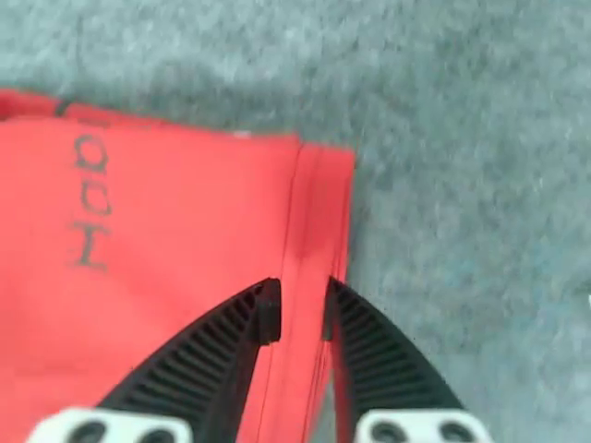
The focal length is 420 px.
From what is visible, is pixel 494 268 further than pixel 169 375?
Yes

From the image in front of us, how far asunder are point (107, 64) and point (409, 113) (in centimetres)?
11.8

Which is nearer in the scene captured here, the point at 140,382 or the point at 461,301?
the point at 140,382

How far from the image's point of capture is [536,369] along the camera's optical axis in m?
0.19

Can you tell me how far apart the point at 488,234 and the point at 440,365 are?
62mm

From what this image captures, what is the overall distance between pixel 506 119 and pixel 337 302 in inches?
4.06

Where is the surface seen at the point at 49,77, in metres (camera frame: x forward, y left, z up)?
(0.162, 0.098, 0.056)

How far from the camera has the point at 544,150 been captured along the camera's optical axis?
0.541 ft

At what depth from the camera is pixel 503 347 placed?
7.24 inches

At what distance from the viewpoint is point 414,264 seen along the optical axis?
176mm

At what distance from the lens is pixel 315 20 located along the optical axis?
15.6 centimetres

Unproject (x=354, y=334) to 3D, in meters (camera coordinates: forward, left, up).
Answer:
(0.104, -0.013, -0.028)

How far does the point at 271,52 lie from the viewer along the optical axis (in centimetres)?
15.9

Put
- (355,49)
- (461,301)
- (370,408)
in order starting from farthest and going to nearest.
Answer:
1. (461,301)
2. (355,49)
3. (370,408)

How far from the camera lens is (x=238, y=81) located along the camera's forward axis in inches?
6.35

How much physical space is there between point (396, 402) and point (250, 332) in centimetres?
4.3

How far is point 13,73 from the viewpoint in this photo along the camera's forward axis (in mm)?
162
